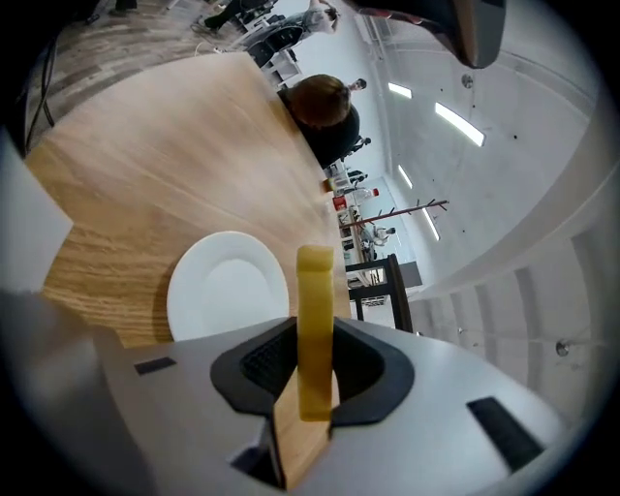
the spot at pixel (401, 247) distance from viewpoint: 5.43m.
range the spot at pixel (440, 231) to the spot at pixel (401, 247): 1.70m.
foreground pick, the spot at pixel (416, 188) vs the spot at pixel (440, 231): The spot at pixel (440, 231).
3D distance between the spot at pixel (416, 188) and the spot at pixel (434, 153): 2.27m.
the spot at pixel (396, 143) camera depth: 4.83m.
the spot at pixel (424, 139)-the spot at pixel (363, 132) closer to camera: The spot at pixel (424, 139).
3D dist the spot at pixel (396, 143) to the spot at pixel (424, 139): 1.48m.
